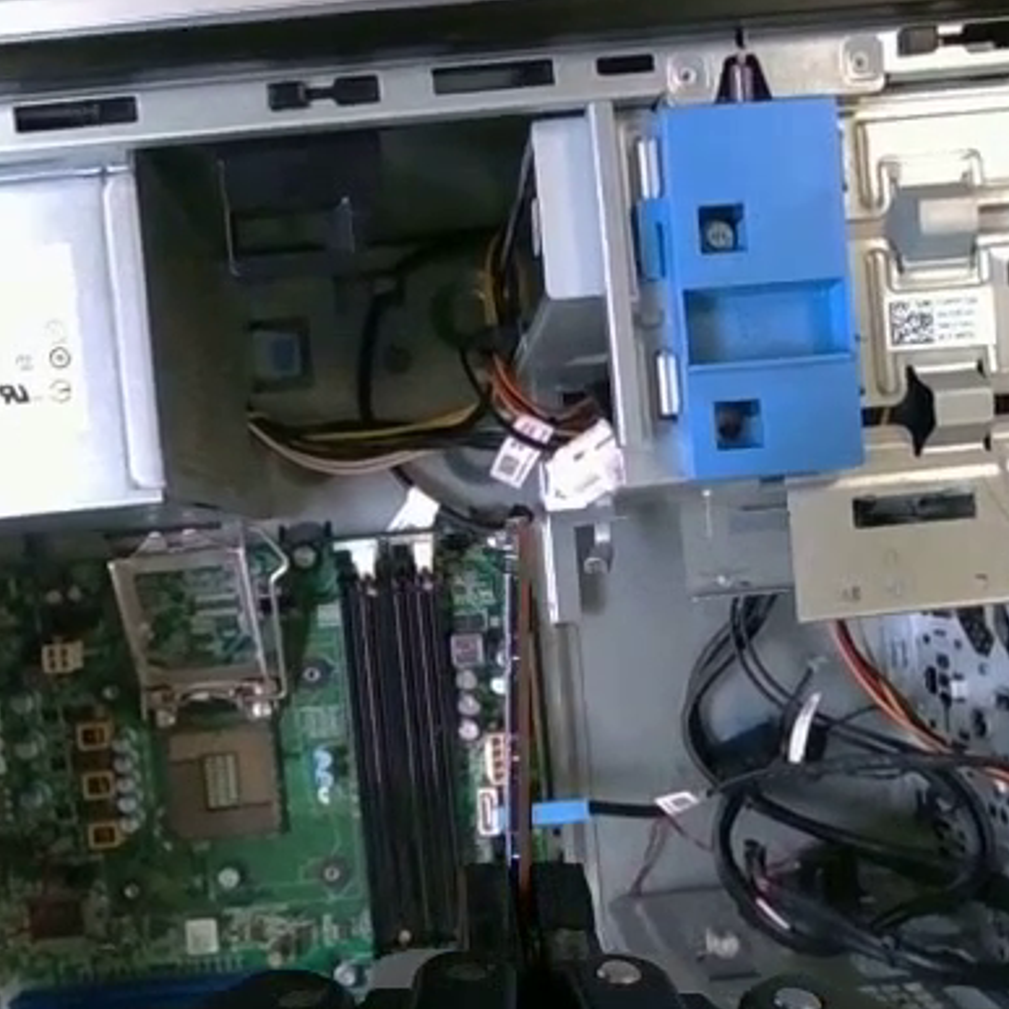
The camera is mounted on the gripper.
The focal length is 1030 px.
Please estimate the real-world length of the blue drive bracket, taking its longest visible dimension. Answer in meters.

Approx. 0.081 m

How wide is the blue drive bracket where the fingers would close on it in meters?

Approx. 0.041 m

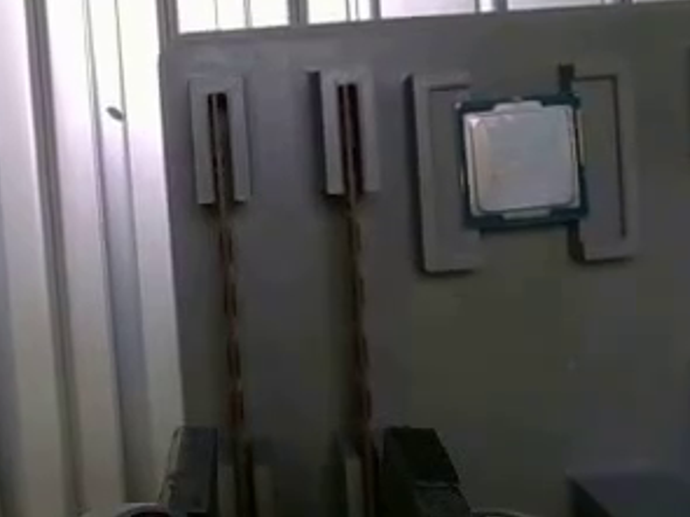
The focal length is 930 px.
How wide is the square silver CPU chip where the fingers would close on it in meters?

Approx. 0.034 m

